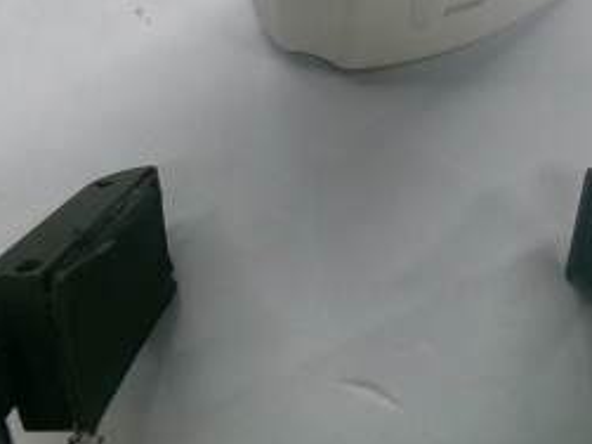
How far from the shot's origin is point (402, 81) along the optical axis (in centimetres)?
12.1

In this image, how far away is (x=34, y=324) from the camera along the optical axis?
0.065m

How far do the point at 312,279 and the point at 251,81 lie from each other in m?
0.051

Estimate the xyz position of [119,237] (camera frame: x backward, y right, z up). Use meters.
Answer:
(-0.077, -0.025, -0.002)

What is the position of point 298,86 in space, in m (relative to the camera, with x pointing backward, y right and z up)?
(-0.122, 0.001, 0.033)

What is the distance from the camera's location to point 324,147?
0.116 meters

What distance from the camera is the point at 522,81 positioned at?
119 mm

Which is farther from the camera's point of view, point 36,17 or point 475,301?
point 36,17

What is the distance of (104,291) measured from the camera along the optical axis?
74 mm

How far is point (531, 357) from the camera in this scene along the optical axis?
0.096 meters

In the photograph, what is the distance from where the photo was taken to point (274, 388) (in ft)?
0.319

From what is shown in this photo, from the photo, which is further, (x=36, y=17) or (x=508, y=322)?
(x=36, y=17)

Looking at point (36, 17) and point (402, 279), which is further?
point (36, 17)

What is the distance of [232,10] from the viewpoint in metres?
0.132

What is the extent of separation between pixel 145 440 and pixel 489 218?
80 millimetres

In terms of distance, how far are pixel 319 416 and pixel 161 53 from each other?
9.2 cm

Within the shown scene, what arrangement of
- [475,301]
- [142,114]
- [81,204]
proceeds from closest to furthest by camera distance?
[81,204], [475,301], [142,114]

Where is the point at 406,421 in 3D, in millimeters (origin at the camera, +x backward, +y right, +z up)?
(-93, 20, -36)

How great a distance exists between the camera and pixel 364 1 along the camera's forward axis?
100mm

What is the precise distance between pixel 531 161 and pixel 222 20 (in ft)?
0.274

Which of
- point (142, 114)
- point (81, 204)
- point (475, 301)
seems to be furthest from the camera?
point (142, 114)

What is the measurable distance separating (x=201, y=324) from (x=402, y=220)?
0.046 metres
